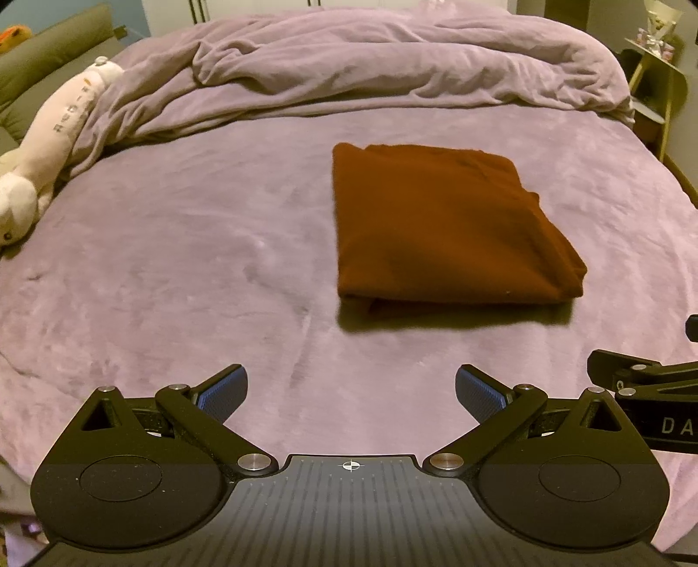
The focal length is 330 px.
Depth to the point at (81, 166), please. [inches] 22.2
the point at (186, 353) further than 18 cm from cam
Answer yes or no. yes
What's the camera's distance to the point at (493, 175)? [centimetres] 31.9
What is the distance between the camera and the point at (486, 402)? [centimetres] 10.4
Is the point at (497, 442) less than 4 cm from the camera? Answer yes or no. no
